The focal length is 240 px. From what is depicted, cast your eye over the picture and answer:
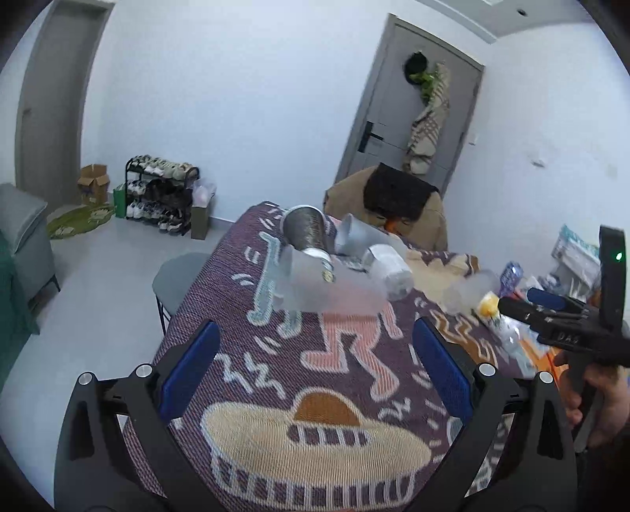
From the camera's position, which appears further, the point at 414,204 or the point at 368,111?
the point at 368,111

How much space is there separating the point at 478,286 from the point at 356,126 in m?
1.478

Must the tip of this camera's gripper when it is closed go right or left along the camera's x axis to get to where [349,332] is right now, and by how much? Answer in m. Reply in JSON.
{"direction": "right", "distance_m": 0.048}

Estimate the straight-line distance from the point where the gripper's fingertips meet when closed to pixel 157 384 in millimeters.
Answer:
89

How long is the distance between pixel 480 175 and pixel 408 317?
1.525 m

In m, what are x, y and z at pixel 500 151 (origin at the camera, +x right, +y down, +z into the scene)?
(1.214, -0.666, 1.135)

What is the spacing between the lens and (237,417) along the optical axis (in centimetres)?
17.6

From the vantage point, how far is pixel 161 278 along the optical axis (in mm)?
726

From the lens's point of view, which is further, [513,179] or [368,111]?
[368,111]

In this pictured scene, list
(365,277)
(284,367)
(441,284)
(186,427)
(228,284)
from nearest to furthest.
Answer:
(186,427) → (284,367) → (228,284) → (365,277) → (441,284)

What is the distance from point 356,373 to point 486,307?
34.6cm

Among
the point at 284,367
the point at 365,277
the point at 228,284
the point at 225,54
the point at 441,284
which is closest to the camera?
the point at 284,367

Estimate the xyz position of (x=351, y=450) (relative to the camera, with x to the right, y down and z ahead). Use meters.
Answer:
(0.035, 0.188, 0.172)

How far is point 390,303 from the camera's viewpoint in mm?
409

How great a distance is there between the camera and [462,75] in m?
1.267

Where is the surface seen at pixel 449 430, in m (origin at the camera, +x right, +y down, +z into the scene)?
(0.164, 0.217, 0.201)

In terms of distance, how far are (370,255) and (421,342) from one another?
13.82 inches

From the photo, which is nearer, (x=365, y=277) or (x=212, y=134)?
(x=365, y=277)

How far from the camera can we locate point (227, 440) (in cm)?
15.1

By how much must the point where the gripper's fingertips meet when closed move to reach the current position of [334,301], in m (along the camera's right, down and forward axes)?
(0.026, 0.029, 0.184)

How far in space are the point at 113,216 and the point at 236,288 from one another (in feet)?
7.128

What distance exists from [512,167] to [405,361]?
145.4 centimetres

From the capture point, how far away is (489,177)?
1246mm

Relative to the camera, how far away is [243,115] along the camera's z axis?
4.940 feet

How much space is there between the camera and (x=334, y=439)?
0.592 ft

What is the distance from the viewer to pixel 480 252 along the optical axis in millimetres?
1267

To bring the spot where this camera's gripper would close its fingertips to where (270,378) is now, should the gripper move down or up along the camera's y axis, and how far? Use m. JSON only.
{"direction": "down", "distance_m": 0.097}
